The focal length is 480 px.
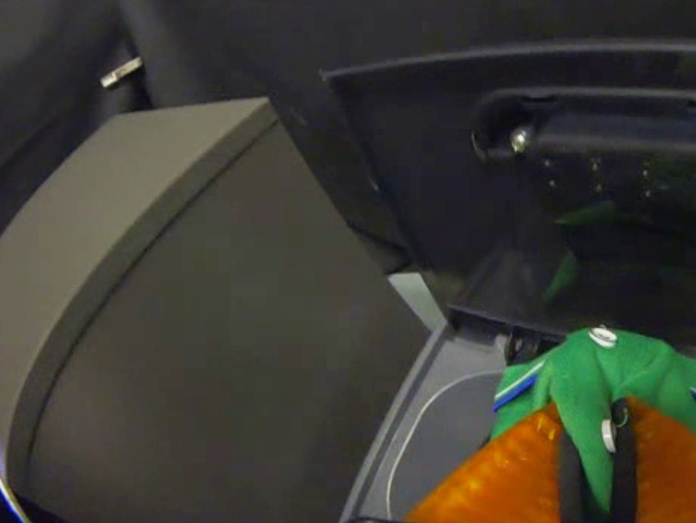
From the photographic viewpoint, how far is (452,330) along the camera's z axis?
0.38 m

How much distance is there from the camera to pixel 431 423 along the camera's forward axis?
0.34m

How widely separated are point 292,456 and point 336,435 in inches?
1.79

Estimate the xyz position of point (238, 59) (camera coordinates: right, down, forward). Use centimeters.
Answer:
(-27.7, -44.0, 92.1)

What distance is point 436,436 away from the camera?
0.34 m

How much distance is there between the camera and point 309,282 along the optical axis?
335mm

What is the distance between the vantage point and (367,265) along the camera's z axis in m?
0.37

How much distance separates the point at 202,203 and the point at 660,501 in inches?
10.42

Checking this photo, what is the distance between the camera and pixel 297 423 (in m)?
0.33

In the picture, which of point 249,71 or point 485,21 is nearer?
point 485,21

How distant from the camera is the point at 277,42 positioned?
82.0 centimetres

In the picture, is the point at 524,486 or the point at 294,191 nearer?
the point at 524,486

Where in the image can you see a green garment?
(627,376)

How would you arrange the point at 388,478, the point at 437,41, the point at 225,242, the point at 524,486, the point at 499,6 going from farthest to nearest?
the point at 437,41 > the point at 499,6 > the point at 388,478 > the point at 225,242 > the point at 524,486

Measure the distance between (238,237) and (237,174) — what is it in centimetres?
4.1

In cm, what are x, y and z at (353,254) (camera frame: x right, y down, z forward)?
(0.5, -0.6, 35.8)

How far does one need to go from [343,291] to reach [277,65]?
688mm

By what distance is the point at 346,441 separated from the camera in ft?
1.19
